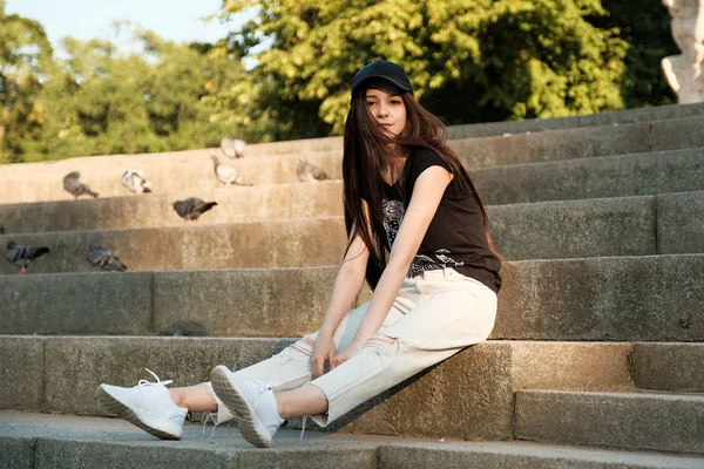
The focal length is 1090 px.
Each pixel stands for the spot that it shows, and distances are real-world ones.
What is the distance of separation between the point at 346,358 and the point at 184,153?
7609 millimetres

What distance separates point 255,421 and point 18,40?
27866mm

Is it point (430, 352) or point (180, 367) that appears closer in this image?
point (430, 352)

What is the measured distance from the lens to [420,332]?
380 centimetres

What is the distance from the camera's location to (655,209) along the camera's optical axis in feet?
17.1

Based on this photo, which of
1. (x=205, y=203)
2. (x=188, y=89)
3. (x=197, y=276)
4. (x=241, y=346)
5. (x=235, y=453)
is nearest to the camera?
(x=235, y=453)

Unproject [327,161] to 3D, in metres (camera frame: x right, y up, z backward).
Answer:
(-0.19, 0.58, -8.72)

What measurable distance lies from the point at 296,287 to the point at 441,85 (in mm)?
11944

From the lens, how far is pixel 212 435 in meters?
4.07

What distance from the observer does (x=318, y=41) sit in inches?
647

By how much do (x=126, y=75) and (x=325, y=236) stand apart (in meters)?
29.4

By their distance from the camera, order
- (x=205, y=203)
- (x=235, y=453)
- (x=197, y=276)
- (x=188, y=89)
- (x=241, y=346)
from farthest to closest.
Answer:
(x=188, y=89)
(x=205, y=203)
(x=197, y=276)
(x=241, y=346)
(x=235, y=453)

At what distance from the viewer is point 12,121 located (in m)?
28.0

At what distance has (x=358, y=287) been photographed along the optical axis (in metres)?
4.19

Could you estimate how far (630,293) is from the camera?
441 centimetres

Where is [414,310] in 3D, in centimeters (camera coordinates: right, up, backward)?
(22, -27, -390)

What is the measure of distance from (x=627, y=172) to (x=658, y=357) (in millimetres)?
2445

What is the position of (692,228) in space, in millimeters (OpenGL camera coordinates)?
(1597, 30, -5129)

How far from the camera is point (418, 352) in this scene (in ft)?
12.5

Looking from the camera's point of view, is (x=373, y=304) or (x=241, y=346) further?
(x=241, y=346)

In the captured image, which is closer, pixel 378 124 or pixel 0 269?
pixel 378 124

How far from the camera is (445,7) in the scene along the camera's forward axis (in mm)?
15344

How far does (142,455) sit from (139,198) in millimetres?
4712
